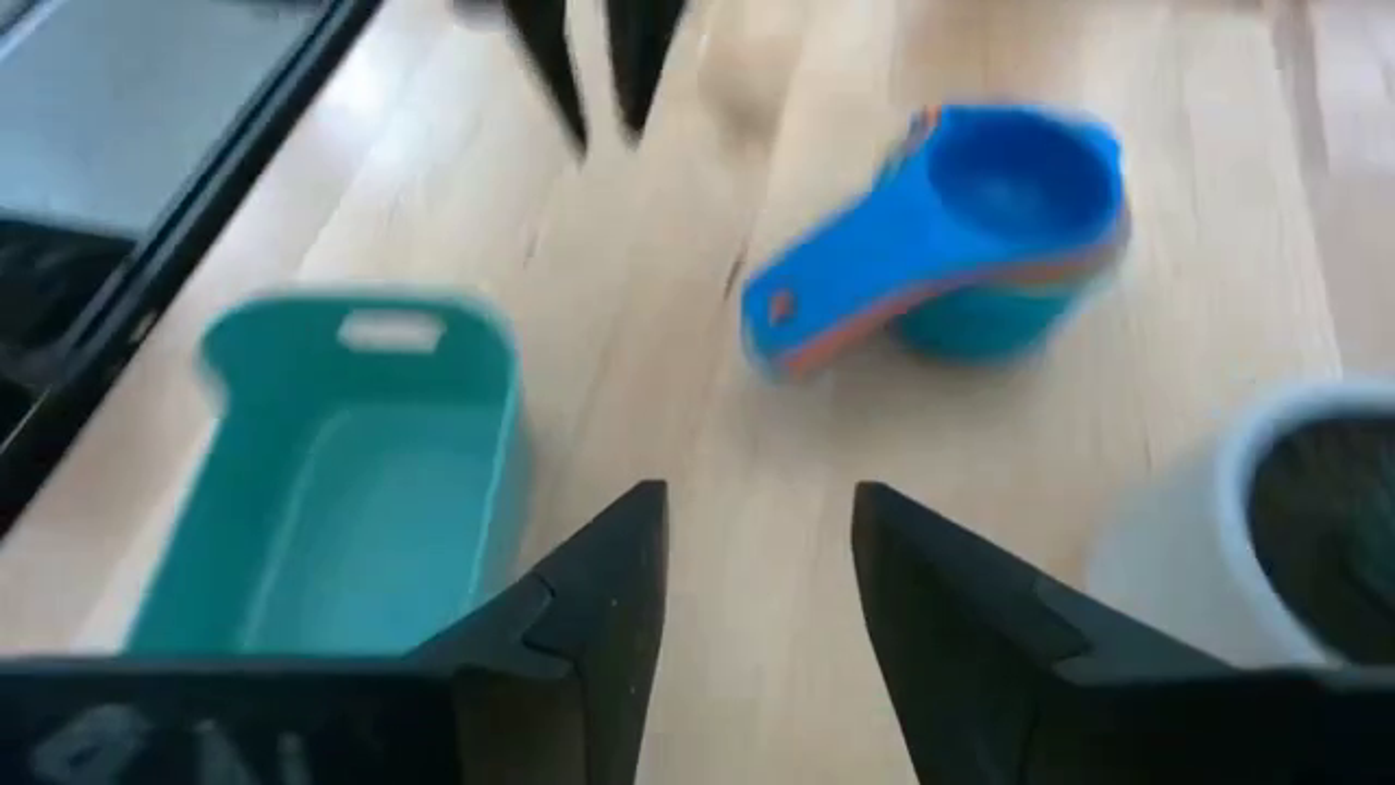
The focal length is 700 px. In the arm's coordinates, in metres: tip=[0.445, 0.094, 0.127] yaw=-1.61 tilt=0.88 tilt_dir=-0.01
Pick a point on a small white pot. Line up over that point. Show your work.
Small white pot: at (1173, 574)
Spot straight below the gripper: (737, 659)
Offset right in the picture ≈ 0.125 m
Offset up in the picture ≈ 0.016 m
Picture right, in the arm's axes = (cos(yaw), sin(yaw)) = (cos(-1.61), sin(-1.61)) = (-0.039, -0.999)
Picture up, in the arm's axes = (-sin(yaw), cos(yaw)) = (0.999, -0.039)
Move = offset right × picture right + offset up × picture up = 0.125 × (-0.039, -0.999) + 0.016 × (0.999, -0.039) = (0.011, -0.125) m
Goal = tip + move = (0.445, 0.094) + (0.011, -0.125) = (0.456, -0.031) m
Length of the move = √(0.011² + (-0.125)²) = 0.125 m
Already lined up (within 0.02 m)? 0.125 ≥ 0.02, so no
